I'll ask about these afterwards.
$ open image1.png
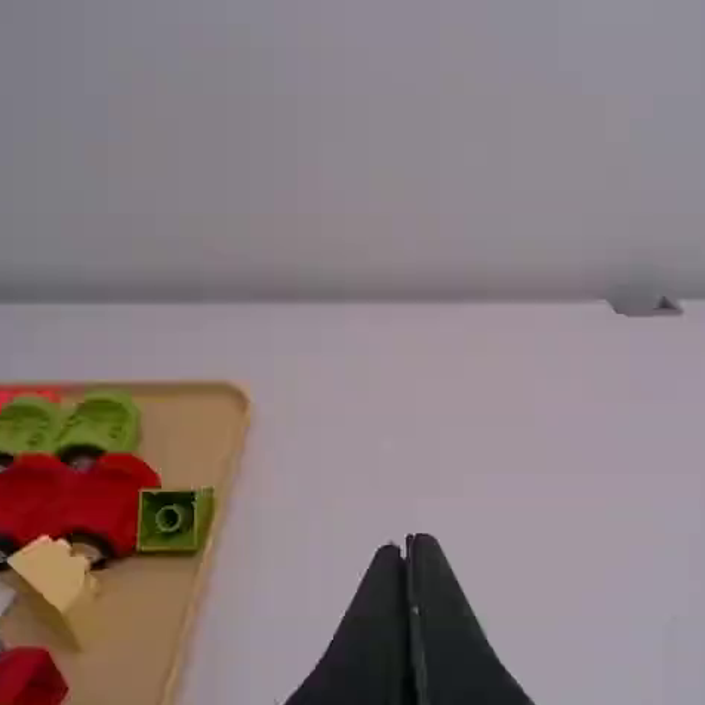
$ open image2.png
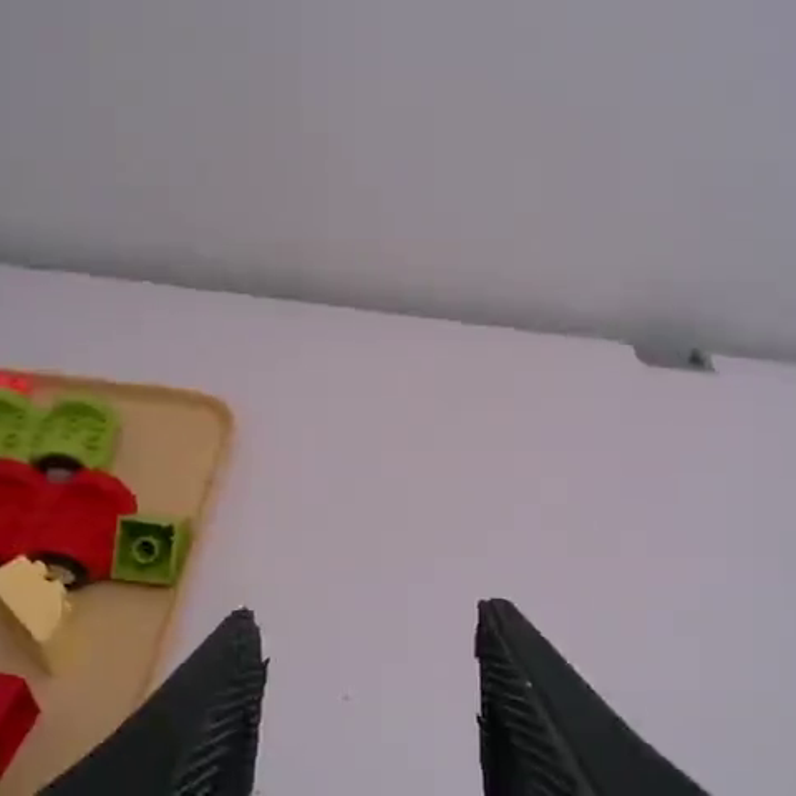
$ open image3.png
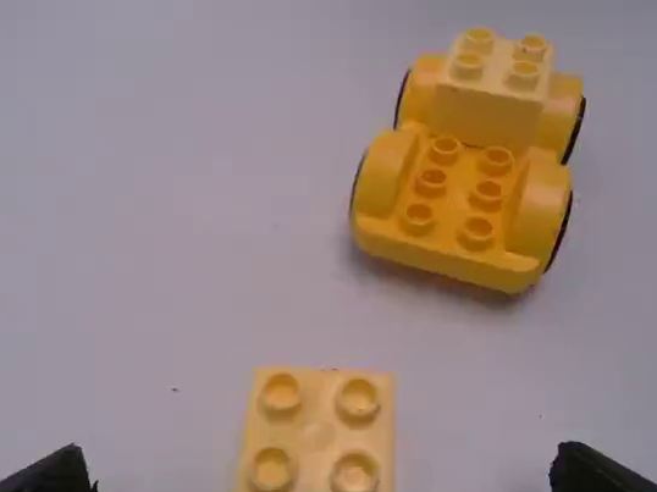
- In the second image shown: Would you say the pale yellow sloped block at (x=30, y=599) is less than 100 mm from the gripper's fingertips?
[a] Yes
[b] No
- b
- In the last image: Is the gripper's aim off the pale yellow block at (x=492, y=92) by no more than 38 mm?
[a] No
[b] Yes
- a
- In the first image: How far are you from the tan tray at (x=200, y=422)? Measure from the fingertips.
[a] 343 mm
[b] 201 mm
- a
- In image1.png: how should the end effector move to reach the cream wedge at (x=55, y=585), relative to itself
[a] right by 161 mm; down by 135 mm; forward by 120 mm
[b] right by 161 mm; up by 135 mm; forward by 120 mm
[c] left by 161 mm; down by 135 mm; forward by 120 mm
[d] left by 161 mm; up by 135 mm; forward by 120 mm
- c
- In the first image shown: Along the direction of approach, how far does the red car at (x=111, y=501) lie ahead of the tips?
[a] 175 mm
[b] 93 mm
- a
